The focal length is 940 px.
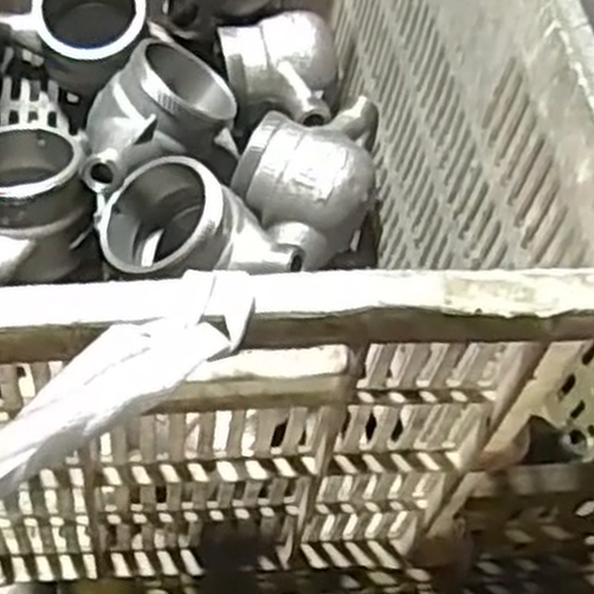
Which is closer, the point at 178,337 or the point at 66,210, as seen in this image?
the point at 178,337

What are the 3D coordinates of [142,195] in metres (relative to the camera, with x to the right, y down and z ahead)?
(-0.097, -0.063, 0.575)

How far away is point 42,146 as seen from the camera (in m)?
0.588

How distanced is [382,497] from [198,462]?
0.112 m

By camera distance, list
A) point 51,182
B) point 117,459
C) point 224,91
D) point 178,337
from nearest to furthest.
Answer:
1. point 178,337
2. point 117,459
3. point 51,182
4. point 224,91

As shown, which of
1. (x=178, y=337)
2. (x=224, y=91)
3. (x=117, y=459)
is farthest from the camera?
(x=224, y=91)

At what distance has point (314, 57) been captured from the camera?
2.183 ft

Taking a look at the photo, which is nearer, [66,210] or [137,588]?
[66,210]

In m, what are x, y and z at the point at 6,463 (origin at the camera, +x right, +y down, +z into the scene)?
(-0.089, 0.051, 0.279)

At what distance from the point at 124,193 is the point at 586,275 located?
316 millimetres

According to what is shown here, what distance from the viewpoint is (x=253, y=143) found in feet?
1.969

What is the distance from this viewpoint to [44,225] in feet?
1.827

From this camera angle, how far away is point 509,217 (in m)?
0.456

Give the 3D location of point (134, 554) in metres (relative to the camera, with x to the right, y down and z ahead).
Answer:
(-0.090, 0.141, 0.510)

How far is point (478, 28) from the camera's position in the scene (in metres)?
0.486

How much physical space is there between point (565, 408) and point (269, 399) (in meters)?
0.628

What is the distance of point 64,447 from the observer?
11.01 inches

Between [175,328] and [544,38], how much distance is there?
0.228m

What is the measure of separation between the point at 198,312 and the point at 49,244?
29.3 centimetres

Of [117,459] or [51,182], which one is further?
[51,182]

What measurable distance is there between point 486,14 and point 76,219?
265 mm

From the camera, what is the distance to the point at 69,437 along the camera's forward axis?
0.914ft

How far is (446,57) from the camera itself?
1.750 ft
